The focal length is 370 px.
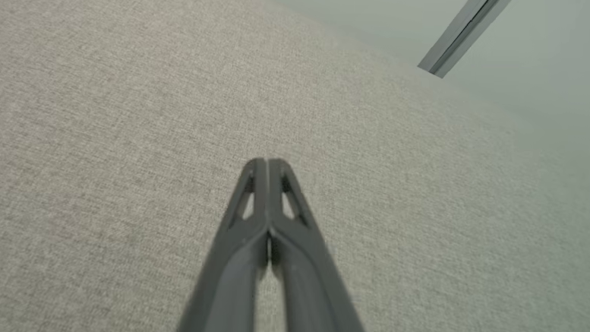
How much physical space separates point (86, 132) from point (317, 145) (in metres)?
0.132

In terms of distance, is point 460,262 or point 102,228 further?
point 460,262

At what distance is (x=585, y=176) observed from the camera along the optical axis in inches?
16.08

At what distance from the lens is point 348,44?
0.388 m

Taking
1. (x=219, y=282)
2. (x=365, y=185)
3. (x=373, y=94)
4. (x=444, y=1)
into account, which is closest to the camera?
(x=219, y=282)

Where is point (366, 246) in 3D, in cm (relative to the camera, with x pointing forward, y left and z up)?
(20.8, -3.8, -4.2)

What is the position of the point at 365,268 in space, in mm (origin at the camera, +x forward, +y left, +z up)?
(198, -35, -51)

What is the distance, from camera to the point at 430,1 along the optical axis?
620mm

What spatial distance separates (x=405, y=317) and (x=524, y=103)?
0.733 metres

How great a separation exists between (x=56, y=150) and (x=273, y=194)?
13.1cm

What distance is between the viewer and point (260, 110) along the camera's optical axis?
0.241m

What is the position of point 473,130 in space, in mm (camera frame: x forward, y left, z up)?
(355, -166, 33)

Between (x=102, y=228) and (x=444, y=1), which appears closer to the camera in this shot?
(x=102, y=228)

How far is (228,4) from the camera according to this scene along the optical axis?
330 mm

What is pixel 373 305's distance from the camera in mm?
188

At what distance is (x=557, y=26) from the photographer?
636mm

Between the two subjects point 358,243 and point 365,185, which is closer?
point 358,243

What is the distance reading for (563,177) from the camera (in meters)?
0.379

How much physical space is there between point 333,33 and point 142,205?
0.301 meters

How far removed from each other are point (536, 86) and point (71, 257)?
831 mm

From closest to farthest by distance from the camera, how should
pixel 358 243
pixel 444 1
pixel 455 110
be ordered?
pixel 358 243 < pixel 455 110 < pixel 444 1

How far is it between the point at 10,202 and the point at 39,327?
0.051 metres

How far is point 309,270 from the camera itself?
2.72 inches
